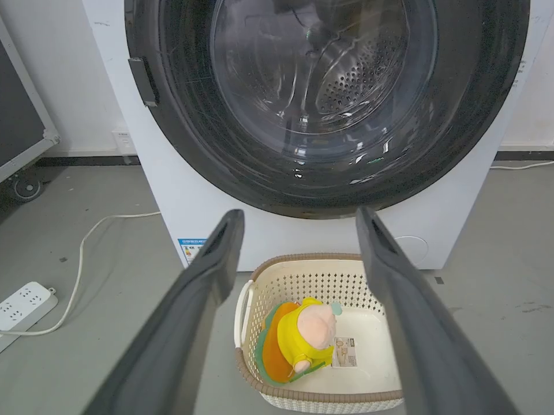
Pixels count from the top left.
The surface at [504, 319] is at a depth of 54.5cm.
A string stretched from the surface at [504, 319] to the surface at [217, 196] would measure 64.7cm.
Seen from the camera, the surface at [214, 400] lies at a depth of 50.4cm.
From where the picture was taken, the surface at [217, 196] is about 53.0cm away.
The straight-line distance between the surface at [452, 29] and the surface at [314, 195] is 29.6cm.
